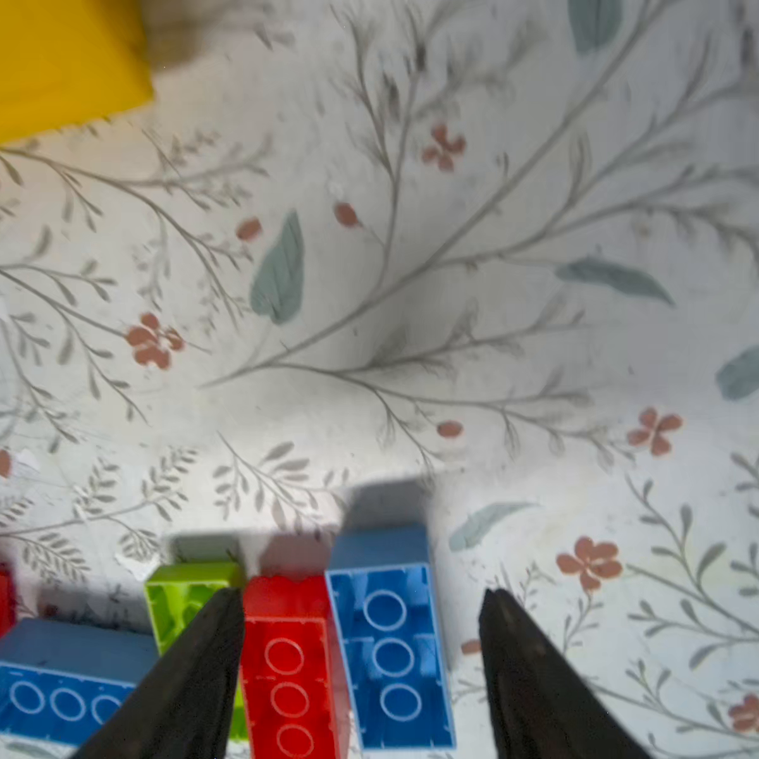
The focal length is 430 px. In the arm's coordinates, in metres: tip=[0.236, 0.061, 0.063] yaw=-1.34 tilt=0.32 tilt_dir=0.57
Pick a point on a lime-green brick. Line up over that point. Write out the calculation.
Lime-green brick: pixel (179, 586)
Going straight down, the gripper lands at: (386, 501)
Error right in the picture: about -0.074 m
Error up in the picture: about -0.032 m
Picture right, in the arm's axes = (cos(yaw), sin(yaw)) = (cos(-1.34), sin(-1.34)) = (0.229, -0.973)
Picture up, in the arm's axes = (-sin(yaw), cos(yaw)) = (0.973, 0.229)
Move = error right * picture right + error up * picture up = -0.074 * (0.229, -0.973) + (-0.032) * (0.973, 0.229) = (-0.048, 0.065) m
Target = tip + move = (0.236, 0.061) + (-0.048, 0.065) = (0.188, 0.126) m
Length of the move = sqrt((-0.048)^2 + 0.065^2) = 0.081 m
Lined up already (within 0.02 m)? 0.081 >= 0.02, so no
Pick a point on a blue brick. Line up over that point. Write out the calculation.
Blue brick: pixel (378, 575)
Going straight down, the gripper lands at: (386, 501)
Error right in the picture: about -0.001 m
Error up in the picture: about -0.016 m
Picture right, in the arm's axes = (cos(yaw), sin(yaw)) = (cos(-1.34), sin(-1.34)) = (0.229, -0.973)
Picture up, in the arm's axes = (-sin(yaw), cos(yaw)) = (0.973, 0.229)
Move = error right * picture right + error up * picture up = -0.001 * (0.229, -0.973) + (-0.016) * (0.973, 0.229) = (-0.016, -0.003) m
Target = tip + move = (0.236, 0.061) + (-0.016, -0.003) = (0.220, 0.058) m
Length of the move = sqrt((-0.016)^2 + (-0.003)^2) = 0.016 m
Lined up already (within 0.02 m)? 0.016 < 0.02, so yes
